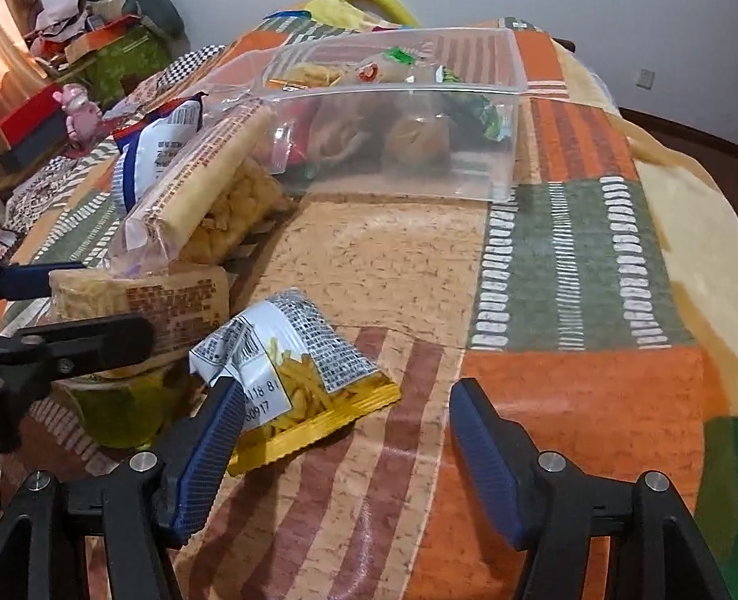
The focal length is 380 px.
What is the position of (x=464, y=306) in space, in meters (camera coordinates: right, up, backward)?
(0.042, -0.003, -0.165)

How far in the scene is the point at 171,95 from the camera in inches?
23.95

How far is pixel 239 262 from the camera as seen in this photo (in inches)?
8.14

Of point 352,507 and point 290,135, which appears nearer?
point 352,507

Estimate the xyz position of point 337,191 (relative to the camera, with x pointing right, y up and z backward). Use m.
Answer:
(-0.019, 0.068, -0.235)

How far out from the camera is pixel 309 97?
18.3 centimetres

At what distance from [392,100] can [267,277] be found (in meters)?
0.11

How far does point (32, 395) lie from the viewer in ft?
0.24

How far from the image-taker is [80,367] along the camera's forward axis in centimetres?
9.4

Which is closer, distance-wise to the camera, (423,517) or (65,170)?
(423,517)

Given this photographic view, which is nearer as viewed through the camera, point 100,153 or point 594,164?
point 594,164

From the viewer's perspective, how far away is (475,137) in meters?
0.18

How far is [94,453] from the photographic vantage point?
5.17 inches

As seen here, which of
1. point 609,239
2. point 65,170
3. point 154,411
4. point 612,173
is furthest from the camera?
point 65,170

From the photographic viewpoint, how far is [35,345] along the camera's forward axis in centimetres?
8.1

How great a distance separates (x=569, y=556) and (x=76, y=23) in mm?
2122

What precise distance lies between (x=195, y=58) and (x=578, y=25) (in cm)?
144.2

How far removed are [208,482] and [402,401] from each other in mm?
77

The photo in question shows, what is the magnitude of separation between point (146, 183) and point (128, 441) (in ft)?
0.48

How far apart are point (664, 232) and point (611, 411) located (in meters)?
0.12

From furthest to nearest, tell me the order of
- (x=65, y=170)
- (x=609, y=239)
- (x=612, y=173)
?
(x=65, y=170) > (x=612, y=173) > (x=609, y=239)

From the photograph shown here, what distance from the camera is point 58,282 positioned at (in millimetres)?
115

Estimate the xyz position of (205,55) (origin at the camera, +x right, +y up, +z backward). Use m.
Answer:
(-0.474, 0.724, -0.898)
